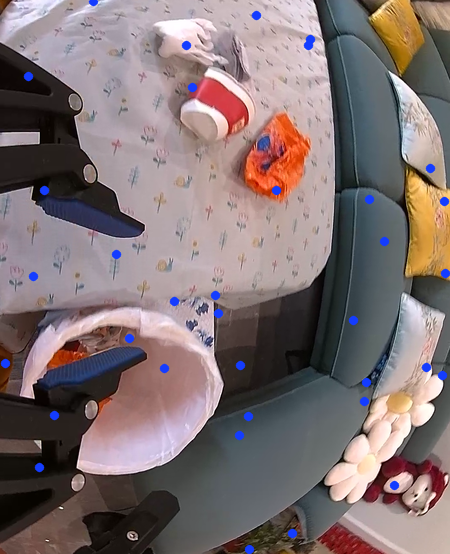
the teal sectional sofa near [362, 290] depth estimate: 78 centimeters
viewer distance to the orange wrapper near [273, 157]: 34 centimeters
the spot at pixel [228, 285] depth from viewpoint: 34 centimeters
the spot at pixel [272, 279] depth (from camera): 39 centimeters
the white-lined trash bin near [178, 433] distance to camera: 33 centimeters
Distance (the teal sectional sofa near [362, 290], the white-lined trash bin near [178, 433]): 72 centimeters
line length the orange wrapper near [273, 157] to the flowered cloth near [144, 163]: 18 centimeters
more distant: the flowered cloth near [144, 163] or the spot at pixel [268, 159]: The spot at pixel [268, 159]
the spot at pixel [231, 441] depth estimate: 53 centimeters
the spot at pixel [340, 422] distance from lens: 81 centimeters
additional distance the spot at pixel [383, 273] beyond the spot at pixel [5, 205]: 59 centimeters
